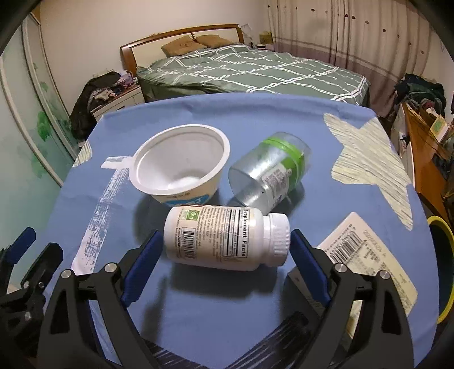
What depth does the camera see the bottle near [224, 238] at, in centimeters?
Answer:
around 10.2 cm
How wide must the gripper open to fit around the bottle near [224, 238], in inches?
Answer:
around 1.7 in
